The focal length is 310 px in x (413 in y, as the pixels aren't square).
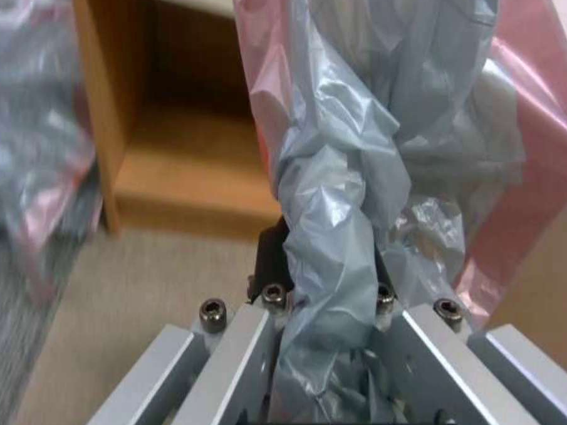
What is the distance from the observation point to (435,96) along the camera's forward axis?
0.122 meters

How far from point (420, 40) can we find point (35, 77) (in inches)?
16.12

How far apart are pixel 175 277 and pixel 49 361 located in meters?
0.158

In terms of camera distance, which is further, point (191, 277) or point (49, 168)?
point (191, 277)

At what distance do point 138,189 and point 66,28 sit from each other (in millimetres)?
178

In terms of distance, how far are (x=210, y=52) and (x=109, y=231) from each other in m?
0.331

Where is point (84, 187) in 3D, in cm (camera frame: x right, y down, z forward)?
(-26.2, -2.5, 39.5)

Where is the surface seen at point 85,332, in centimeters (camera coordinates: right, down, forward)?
(-24.1, 11.0, 36.3)

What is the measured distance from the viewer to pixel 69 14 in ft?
1.344

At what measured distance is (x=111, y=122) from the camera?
384mm

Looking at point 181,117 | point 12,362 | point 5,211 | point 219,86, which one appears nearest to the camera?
point 5,211

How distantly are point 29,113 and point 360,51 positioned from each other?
0.400 m

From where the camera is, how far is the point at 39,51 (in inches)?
14.05

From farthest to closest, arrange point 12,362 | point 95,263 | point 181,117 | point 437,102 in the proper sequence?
1. point 181,117
2. point 95,263
3. point 12,362
4. point 437,102

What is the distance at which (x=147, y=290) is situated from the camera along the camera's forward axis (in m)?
0.414

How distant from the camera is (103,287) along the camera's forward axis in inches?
15.69

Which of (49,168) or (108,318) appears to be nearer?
(49,168)

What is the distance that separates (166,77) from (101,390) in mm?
442

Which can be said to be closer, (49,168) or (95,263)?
(49,168)

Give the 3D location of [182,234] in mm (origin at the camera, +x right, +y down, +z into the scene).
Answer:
(-158, 26, 472)

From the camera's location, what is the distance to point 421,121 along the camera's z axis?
126 mm

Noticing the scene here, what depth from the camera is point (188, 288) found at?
0.432 m

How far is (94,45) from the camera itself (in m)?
0.321
